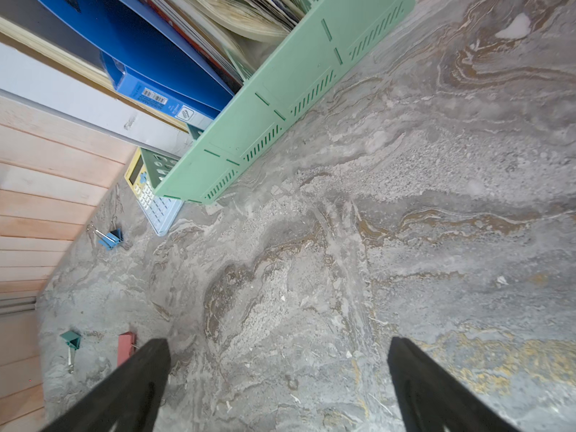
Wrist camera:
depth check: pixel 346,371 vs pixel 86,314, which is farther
The more distant is pixel 86,314.
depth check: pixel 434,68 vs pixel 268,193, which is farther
The more distant is pixel 268,193.
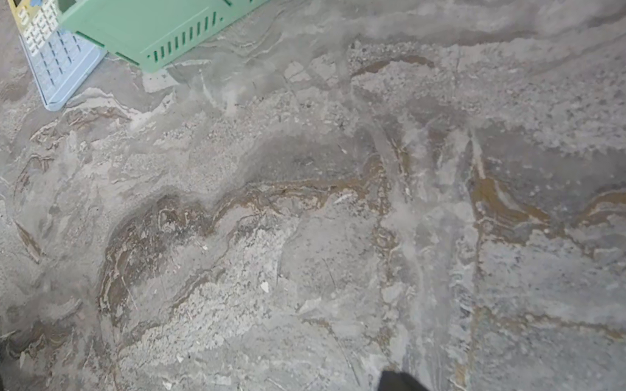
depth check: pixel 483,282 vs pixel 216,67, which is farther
The more distant is pixel 216,67.
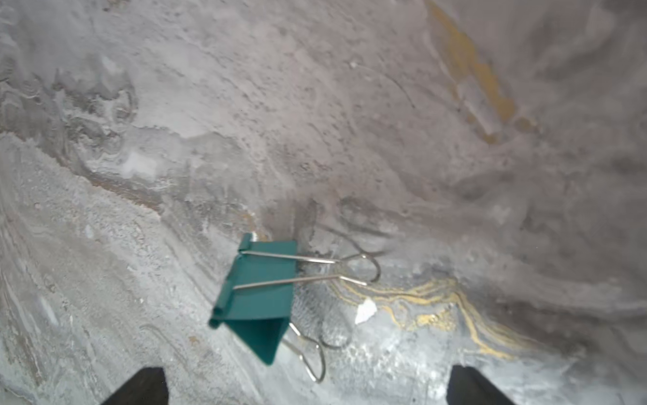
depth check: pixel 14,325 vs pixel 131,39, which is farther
The more distant is pixel 14,325.
